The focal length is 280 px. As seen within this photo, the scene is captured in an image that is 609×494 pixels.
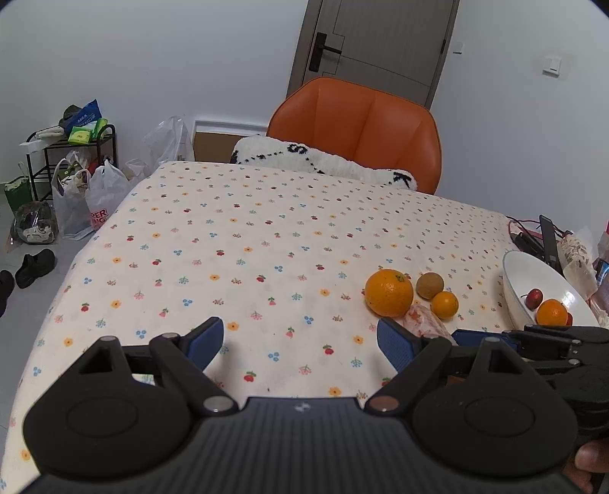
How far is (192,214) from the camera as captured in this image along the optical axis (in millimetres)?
282

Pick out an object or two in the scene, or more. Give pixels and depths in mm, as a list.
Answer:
- orange chair (366, 130): 740 mm
- fluffy cushion (328, 164): 680 mm
- plain door (381, 46): 1253 mm
- bench (236, 244): 257 mm
- cluttered small rack (73, 152): 1127 mm

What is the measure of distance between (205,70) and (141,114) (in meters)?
0.450

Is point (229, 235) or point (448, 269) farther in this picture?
point (448, 269)

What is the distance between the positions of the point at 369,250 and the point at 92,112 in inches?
68.86

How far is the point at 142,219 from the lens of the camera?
0.256 meters

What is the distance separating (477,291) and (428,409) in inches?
11.05

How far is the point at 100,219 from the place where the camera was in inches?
43.53

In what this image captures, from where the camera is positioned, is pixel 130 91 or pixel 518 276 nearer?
pixel 518 276

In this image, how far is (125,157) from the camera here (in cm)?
143.2

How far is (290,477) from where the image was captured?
1.50 inches

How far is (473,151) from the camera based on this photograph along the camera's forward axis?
3.886 feet

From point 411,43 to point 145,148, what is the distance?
1708 millimetres

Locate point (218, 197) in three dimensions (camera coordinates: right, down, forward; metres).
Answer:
(-0.099, -0.067, 0.320)

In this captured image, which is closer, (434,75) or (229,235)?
(229,235)

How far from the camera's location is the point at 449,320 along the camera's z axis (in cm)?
23.1

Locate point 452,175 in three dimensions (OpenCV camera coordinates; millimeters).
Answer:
(815, -429, 1350)

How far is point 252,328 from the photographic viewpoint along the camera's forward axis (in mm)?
188
